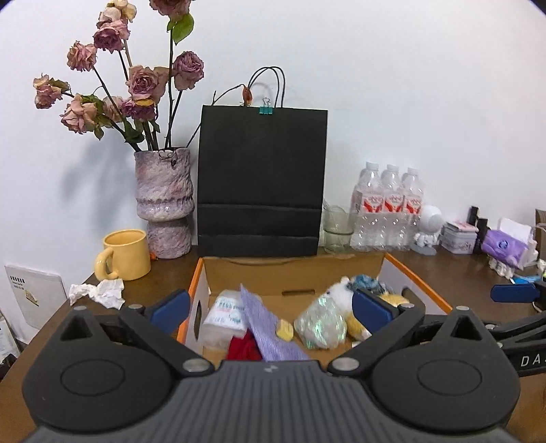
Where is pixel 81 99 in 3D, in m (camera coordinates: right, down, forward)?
(-0.337, -0.227, 0.312)

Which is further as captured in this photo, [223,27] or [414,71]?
[414,71]

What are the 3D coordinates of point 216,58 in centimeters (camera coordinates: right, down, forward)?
(-13.3, -41.1, 50.7)

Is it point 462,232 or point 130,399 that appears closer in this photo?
point 130,399

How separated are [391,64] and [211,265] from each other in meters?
0.66

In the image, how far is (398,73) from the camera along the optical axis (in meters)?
0.54

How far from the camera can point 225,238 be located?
525 millimetres

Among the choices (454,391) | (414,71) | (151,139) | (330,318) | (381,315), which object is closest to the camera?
(454,391)

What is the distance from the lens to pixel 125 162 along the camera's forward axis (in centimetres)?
57.9

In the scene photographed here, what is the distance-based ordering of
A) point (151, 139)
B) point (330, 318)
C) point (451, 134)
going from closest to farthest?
point (330, 318), point (151, 139), point (451, 134)

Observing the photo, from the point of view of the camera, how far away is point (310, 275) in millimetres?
431

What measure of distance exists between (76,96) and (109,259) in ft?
1.04

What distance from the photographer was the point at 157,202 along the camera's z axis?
0.48m

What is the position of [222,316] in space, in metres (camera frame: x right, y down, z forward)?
(-0.062, 0.111, 0.303)

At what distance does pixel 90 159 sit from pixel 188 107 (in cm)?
32.5

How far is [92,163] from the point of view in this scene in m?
0.57

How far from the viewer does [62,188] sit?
57.9cm

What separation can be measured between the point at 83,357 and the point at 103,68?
761 mm

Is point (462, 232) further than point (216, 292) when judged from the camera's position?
Yes

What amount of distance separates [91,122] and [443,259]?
34.77 inches

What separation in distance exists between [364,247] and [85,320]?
0.66m

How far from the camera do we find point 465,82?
1.755ft

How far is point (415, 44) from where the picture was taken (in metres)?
0.50
